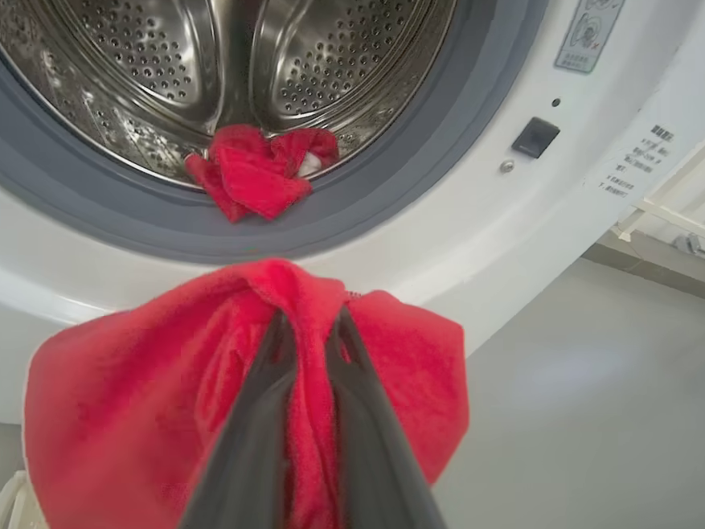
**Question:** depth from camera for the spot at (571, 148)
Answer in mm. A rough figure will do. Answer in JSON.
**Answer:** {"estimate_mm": 259}

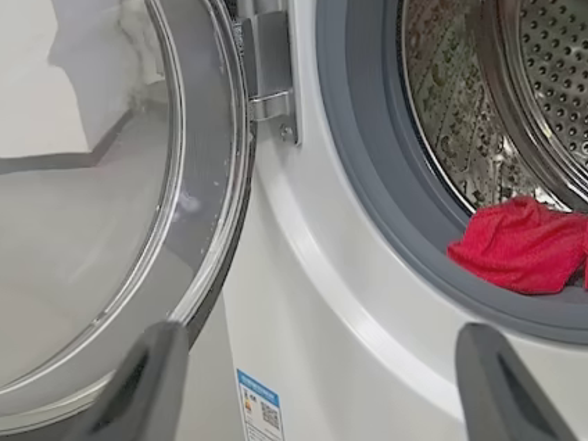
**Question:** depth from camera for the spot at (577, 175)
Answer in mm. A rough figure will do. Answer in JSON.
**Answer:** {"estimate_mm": 765}

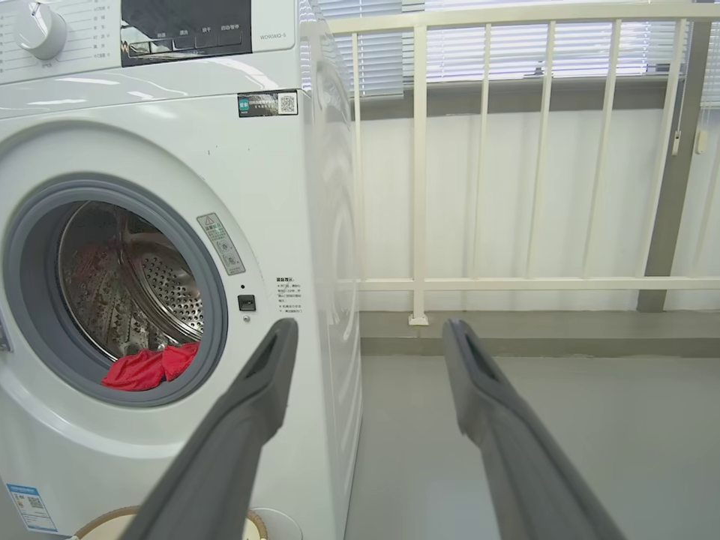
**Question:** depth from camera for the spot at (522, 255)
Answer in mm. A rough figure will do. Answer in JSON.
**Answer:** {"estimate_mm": 1419}

